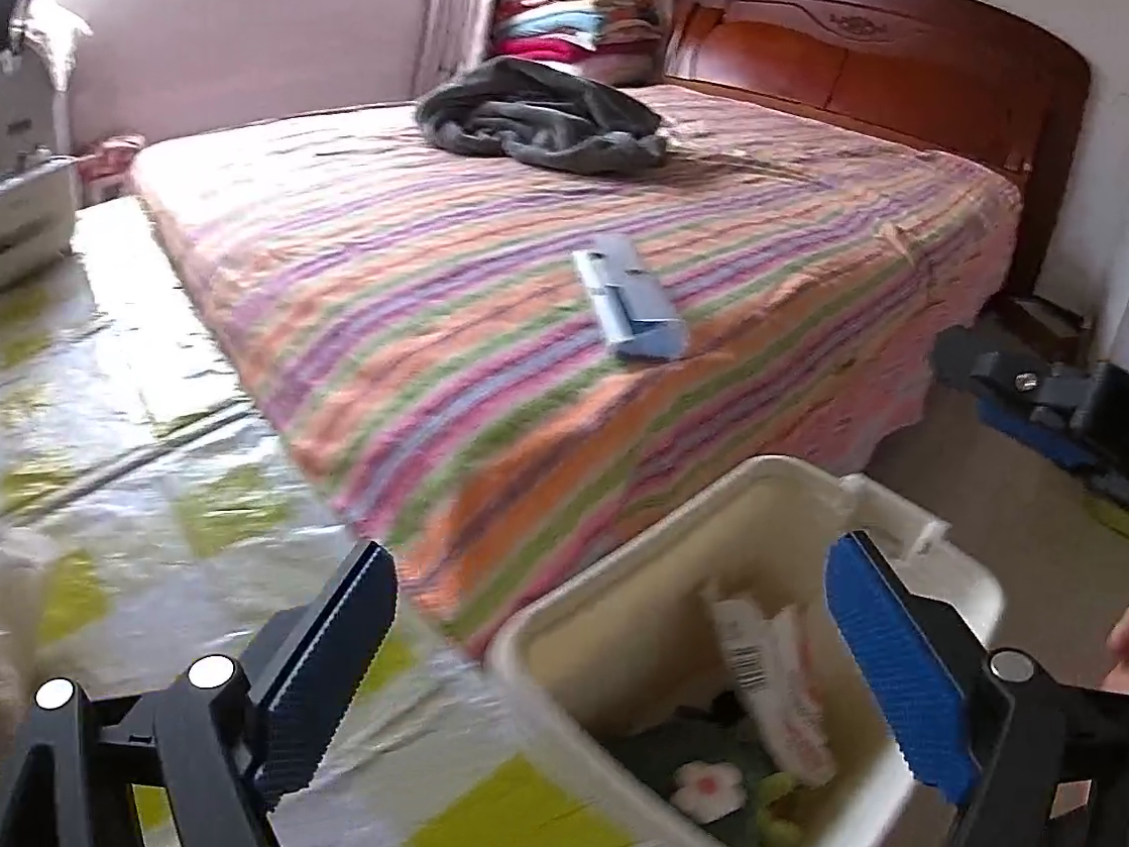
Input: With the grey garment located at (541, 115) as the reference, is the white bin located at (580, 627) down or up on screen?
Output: Down.
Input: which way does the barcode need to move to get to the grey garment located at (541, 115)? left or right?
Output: Left.
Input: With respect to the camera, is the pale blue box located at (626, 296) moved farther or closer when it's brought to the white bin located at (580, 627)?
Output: Closer.
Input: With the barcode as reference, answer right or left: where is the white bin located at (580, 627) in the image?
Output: Left.
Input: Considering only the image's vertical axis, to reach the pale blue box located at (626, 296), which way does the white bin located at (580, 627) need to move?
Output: Up.
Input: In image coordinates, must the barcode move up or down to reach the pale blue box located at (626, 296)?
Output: Up.
